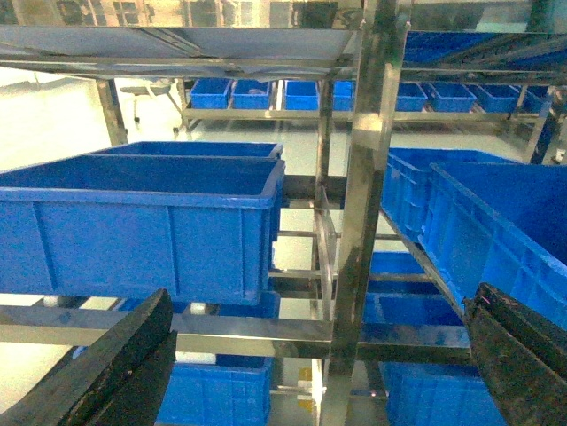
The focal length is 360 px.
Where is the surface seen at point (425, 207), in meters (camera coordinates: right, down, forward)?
(0.277, -0.029, 0.736)

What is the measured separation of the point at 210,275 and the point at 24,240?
0.273m

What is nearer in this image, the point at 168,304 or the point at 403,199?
the point at 168,304

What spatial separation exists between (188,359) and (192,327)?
0.955 ft

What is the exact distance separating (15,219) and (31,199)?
0.180 ft

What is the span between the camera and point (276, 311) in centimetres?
98.4

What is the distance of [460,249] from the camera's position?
0.559 metres

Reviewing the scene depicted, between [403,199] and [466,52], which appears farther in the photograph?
[403,199]

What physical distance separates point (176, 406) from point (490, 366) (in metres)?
0.829

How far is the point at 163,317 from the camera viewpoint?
9.4 centimetres

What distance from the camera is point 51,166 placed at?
0.735 m

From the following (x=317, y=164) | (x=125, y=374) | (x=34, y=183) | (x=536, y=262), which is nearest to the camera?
(x=125, y=374)

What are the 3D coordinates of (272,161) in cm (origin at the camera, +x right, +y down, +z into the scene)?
(-4.1, -13.1, 78.7)

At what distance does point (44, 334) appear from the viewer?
508 millimetres

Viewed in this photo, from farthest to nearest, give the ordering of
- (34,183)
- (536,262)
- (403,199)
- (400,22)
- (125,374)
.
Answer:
(403,199) → (34,183) → (536,262) → (400,22) → (125,374)

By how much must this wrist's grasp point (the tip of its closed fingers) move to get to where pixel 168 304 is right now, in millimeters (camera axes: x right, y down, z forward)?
(-42, 0, -2)

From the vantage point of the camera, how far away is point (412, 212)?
788 millimetres

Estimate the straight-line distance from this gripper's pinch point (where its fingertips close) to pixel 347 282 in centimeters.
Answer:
33.9

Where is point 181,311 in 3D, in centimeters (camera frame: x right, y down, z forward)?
(-22.1, 18.2, 71.9)

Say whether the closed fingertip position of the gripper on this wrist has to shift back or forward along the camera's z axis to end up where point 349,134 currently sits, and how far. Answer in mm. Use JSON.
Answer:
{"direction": "forward", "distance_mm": 253}

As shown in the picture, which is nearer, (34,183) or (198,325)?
(198,325)

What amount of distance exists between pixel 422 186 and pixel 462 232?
8.54 inches

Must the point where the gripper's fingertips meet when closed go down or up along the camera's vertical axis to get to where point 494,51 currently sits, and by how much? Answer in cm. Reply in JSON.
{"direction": "up", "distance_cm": 25.5}

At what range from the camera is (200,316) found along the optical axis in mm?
520

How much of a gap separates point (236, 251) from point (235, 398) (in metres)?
0.422

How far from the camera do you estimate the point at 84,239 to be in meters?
0.508

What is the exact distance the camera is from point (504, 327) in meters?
0.083
